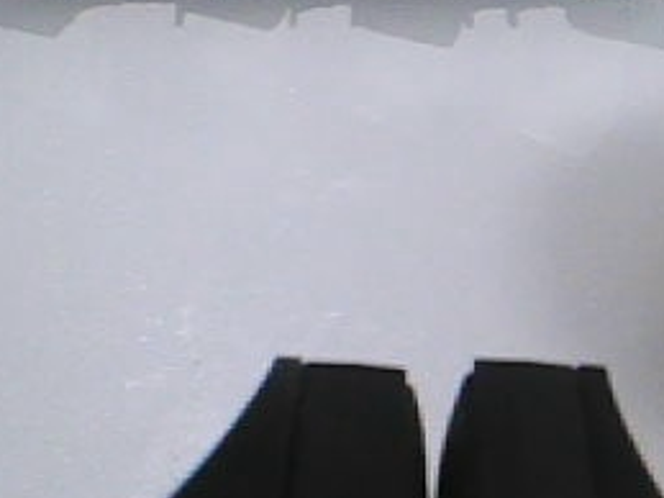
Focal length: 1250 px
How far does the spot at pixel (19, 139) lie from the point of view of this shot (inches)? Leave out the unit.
24.4
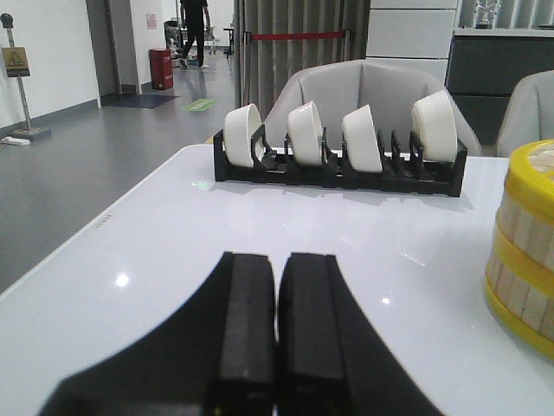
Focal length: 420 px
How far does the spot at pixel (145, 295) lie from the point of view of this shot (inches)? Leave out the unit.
17.0
